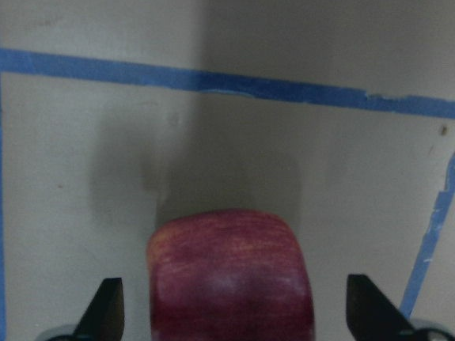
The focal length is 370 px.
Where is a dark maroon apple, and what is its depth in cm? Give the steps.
Pixel: (229, 281)
Opposite edges: (149, 274), (306, 274)
Span in the image = 306 - 149 = 157 px
Real span ≈ 6.1 cm
Depth = focal length × real span / span in the image = 370 × 6.1 / 157 = 14.4 cm
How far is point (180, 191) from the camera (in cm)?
18.8
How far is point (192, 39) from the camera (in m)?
0.17
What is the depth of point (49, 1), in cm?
15.4
